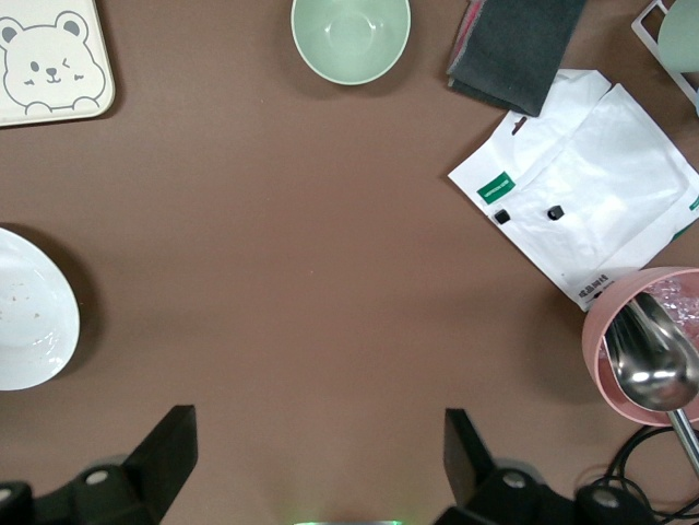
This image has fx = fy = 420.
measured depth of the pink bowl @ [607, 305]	487 mm
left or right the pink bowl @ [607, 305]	right
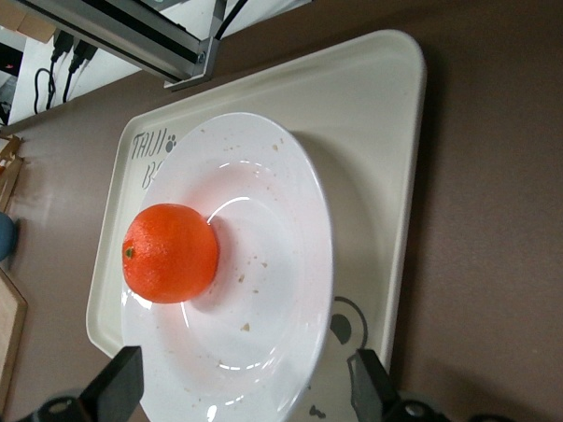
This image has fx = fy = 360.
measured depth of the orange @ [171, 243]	248 mm
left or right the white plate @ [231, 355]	left
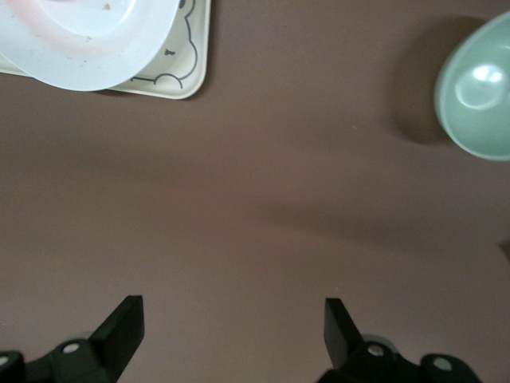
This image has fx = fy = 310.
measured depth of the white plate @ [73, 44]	323 mm
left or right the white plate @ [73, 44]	left
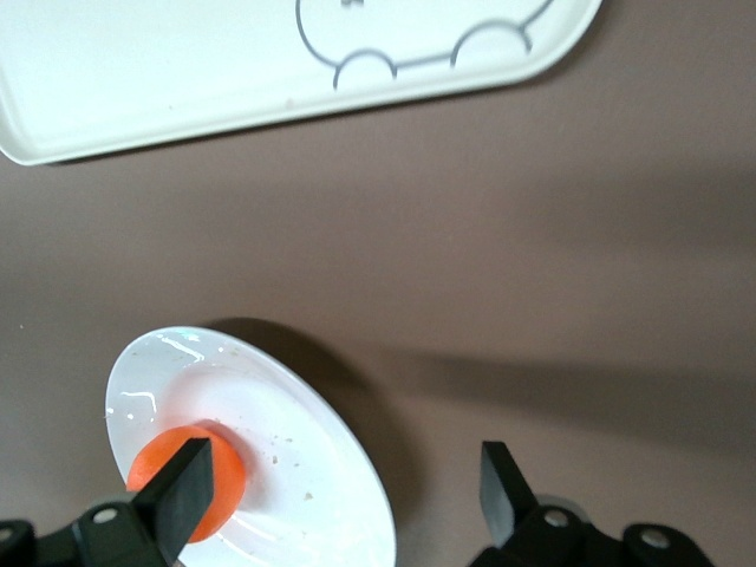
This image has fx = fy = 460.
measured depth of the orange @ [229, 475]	304 mm
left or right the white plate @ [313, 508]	left
